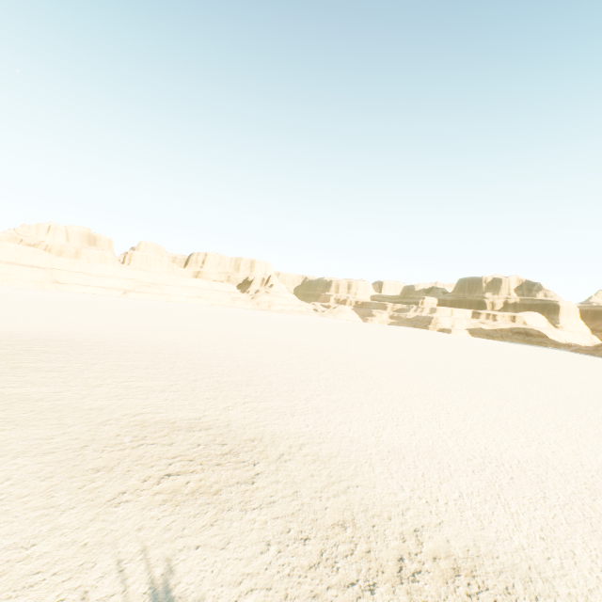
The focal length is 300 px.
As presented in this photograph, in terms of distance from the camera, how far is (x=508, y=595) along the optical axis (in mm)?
4605

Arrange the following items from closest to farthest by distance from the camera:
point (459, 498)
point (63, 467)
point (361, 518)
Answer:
point (361, 518) → point (63, 467) → point (459, 498)

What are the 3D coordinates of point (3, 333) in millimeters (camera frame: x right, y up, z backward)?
(-18761, -2045, -18969)

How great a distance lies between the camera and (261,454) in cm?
792

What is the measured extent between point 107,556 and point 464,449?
980cm

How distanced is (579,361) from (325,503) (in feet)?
209

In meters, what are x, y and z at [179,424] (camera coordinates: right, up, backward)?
(-3.68, -3.74, -9.10)

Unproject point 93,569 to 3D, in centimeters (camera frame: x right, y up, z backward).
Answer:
(-292, -378, -424)

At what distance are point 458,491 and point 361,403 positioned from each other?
6.07 meters

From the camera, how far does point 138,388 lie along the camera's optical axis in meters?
11.9

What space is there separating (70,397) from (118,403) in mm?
1683

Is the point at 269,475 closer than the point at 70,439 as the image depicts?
Yes

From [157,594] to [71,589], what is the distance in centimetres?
110

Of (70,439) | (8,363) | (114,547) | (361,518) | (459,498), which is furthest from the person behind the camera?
(8,363)

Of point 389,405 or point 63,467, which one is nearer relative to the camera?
point 63,467

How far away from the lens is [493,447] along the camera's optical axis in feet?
33.5

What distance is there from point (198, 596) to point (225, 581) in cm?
39

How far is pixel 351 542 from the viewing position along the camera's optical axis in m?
5.30

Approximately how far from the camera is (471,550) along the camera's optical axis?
17.8ft

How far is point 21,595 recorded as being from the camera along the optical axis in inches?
149

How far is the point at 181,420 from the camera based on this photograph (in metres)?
9.38

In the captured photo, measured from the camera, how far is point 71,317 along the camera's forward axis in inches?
1186

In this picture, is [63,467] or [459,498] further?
[459,498]
